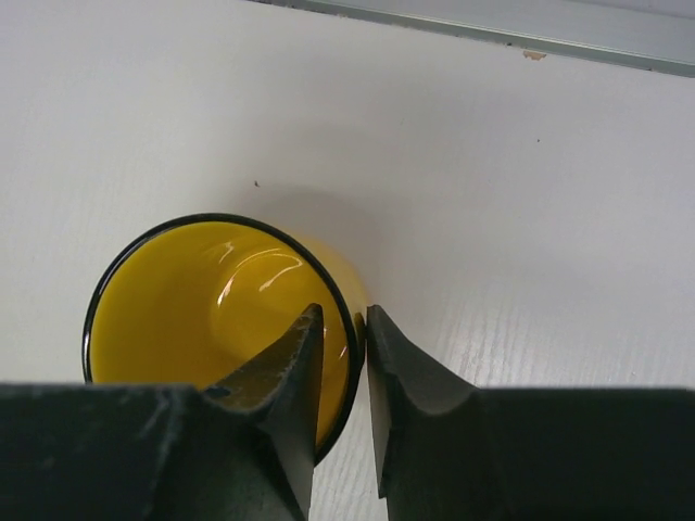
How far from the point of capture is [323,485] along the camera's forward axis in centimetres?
20.8

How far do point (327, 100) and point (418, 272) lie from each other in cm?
9.5

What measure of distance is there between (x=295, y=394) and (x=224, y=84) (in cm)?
18.8

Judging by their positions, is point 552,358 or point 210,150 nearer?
point 552,358

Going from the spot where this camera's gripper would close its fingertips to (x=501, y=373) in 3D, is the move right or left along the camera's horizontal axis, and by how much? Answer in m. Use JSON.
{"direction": "right", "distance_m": 0.072}

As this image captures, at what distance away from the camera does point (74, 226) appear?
22.5cm

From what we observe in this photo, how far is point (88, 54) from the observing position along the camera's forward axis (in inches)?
8.77

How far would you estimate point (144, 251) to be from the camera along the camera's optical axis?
0.461ft

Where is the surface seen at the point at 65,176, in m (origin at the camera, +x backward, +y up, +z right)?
(-0.225, 0.047, -0.153)

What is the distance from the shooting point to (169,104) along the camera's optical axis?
0.711ft

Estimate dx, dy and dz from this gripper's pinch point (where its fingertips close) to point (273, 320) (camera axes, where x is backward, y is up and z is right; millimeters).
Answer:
(-47, -9, -34)

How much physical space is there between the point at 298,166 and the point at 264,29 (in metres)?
0.071

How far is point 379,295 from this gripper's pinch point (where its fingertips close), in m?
0.056

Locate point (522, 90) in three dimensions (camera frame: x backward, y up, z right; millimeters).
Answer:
(-194, 80, 80)

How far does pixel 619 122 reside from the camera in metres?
0.189

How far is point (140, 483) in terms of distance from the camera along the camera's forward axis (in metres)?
0.030

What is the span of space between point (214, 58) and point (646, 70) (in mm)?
206

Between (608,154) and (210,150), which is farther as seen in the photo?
(210,150)

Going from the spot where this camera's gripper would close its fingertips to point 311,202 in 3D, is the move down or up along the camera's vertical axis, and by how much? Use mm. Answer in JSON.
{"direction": "up", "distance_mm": 48}

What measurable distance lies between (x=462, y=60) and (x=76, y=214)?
0.213 metres

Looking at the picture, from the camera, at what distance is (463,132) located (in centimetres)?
19.8

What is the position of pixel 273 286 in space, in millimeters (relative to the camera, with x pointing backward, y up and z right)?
(-196, -10, -35)

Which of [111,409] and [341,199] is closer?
[111,409]

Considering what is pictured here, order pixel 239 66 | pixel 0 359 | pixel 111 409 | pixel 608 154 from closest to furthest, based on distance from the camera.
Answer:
pixel 111 409
pixel 608 154
pixel 239 66
pixel 0 359

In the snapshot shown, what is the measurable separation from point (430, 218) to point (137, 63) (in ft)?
0.565

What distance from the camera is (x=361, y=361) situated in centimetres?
12.8

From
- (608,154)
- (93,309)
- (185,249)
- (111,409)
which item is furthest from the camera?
(608,154)
